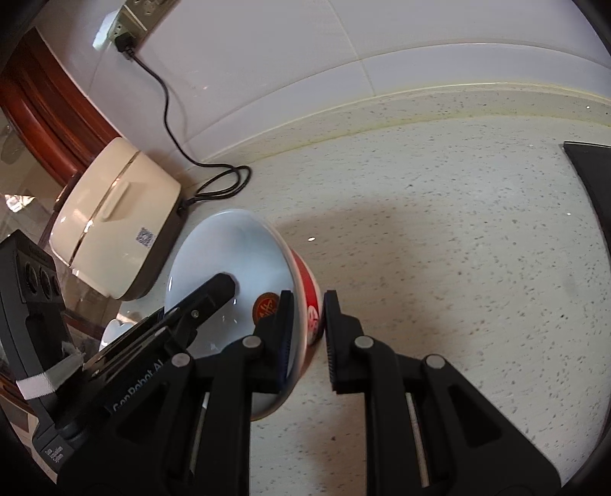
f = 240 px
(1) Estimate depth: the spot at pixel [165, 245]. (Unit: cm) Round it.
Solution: Roughly 35cm.
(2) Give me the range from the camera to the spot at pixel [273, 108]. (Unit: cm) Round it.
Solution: It's 34cm away.
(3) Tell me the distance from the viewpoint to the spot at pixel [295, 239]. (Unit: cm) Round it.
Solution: It's about 25cm away.
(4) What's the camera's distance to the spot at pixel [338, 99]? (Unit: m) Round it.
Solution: 0.30m or so.
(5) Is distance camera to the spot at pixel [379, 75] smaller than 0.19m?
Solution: nope
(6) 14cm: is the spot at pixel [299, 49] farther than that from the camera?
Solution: yep
